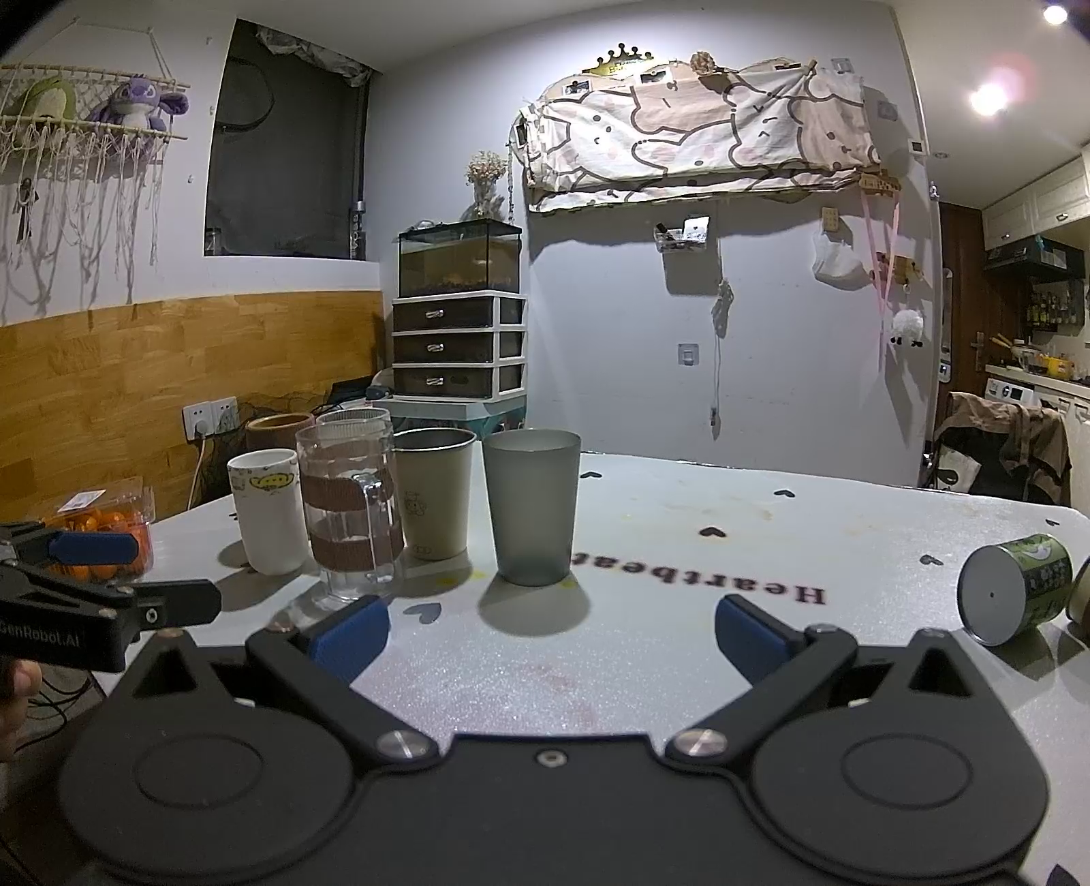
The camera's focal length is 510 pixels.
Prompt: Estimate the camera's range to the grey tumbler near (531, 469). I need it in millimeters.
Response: 358 mm.

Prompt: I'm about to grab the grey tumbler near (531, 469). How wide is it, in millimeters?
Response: 64 mm.

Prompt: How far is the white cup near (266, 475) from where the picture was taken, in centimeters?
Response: 35.4 cm.

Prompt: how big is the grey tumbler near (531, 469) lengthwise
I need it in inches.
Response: 5.0 in.

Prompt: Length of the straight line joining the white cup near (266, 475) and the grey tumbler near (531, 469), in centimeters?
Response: 21.1 cm.

